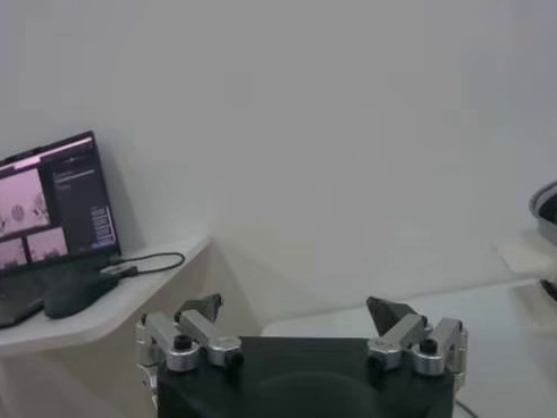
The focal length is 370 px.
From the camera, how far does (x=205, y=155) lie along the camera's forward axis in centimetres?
70.9

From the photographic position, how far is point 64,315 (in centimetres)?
48.0

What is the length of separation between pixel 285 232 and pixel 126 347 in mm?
464

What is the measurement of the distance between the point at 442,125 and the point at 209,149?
1.359 ft

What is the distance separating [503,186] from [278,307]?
45.9 cm

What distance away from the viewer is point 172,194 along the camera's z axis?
739mm

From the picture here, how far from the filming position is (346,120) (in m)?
0.645

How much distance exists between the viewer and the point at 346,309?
70.7cm

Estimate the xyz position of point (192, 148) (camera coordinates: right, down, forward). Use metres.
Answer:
(-0.164, -0.115, 0.712)

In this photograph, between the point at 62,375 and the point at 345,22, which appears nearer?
the point at 345,22

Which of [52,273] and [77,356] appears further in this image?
[77,356]

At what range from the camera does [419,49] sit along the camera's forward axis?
1.964 feet

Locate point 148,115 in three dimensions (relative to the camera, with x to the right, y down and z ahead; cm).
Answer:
(-25.0, -17.9, 71.6)

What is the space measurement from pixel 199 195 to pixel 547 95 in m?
0.613

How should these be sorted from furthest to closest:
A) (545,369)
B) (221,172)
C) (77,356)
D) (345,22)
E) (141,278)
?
(77,356) → (221,172) → (345,22) → (141,278) → (545,369)

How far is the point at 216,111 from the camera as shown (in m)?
0.688

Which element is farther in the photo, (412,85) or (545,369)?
(412,85)

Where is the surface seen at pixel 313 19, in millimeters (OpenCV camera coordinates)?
(59, -315, 621)

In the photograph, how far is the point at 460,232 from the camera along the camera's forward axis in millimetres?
643

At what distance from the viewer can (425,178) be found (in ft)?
2.092

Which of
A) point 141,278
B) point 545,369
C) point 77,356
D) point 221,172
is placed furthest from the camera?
point 77,356

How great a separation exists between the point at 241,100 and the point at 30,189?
485 mm

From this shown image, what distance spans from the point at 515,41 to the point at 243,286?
0.628 meters
